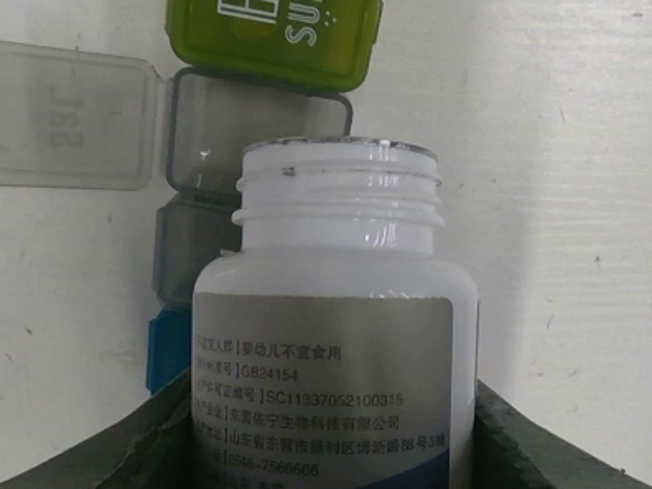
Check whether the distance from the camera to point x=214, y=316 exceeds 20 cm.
Nope
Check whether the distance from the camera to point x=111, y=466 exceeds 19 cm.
Nope
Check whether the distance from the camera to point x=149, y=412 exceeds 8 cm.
Yep
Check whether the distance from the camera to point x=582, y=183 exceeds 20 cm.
Nope
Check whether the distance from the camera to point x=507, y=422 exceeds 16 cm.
Nope
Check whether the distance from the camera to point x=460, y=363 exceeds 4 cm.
Yep
